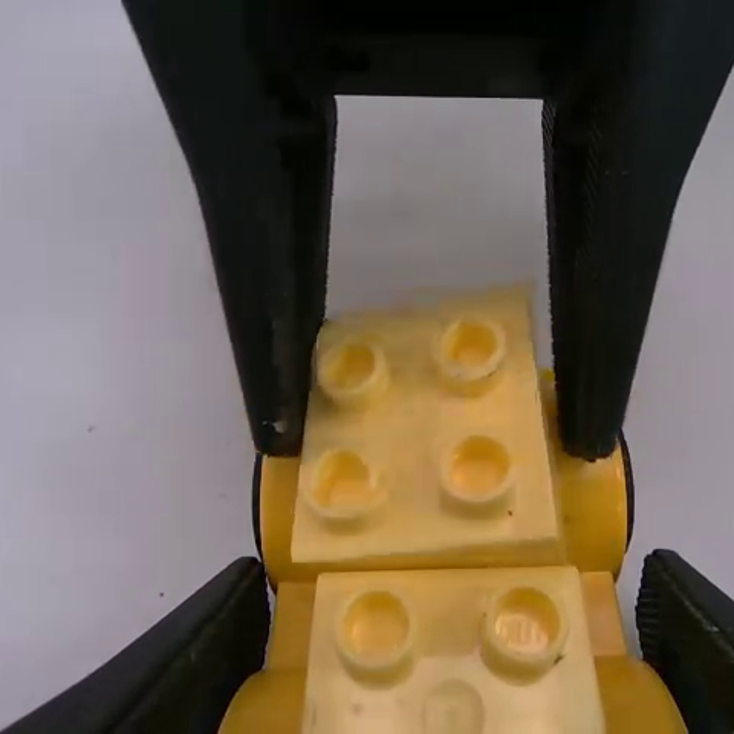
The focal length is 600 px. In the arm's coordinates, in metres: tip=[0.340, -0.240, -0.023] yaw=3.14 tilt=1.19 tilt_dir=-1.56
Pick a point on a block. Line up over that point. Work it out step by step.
Block: pixel (471, 650)
Spot straight below the gripper: (455, 589)
Offset right in the image ≈ 0.003 m
Offset up in the image ≈ -0.018 m
Image right, in the arm's axes = (cos(yaw), sin(yaw)) = (cos(3.14), sin(3.14)) = (-1.000, 0.002)
Image up, in the arm's axes = (-sin(yaw), cos(yaw)) = (-0.002, -1.000)
Move = offset right × image right + offset up × image up = 0.003 × (-1.000, 0.002) + (-0.018) × (-0.002, -1.000) = (-0.003, 0.018) m
Goal = tip + move = (0.340, -0.240) + (-0.003, 0.018) = (0.337, -0.222) m
Length of the move = √((-0.003)² + 0.018²) = 0.018 m
Already lined up (within 0.02 m)? 0.018 < 0.02, so yes
